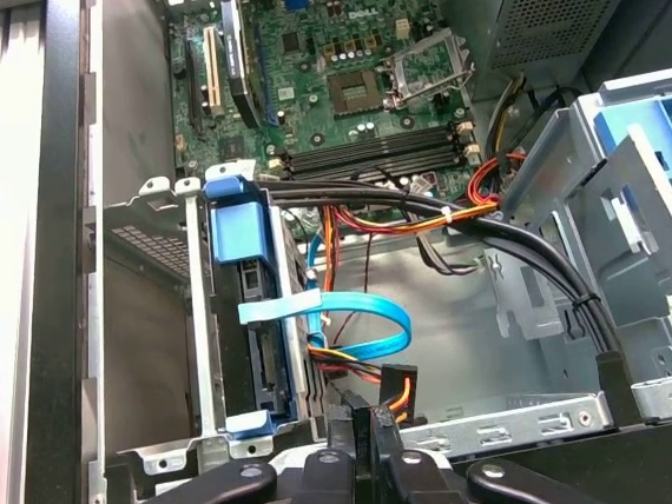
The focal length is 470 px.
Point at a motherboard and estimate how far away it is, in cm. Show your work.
Position in the image: (327, 73)
Endpoints: (171, 60), (462, 86)
Apparent span = √((462 − 171)² + (86 − 60)²) = 292 px
Physical span ≈ 25.8 cm
Distance = focal length × physical span / apparent span = 470 × 25.8 / 292 = 41.5 cm
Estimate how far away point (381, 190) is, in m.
0.297
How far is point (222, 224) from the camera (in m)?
0.215
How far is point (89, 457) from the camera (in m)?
0.177
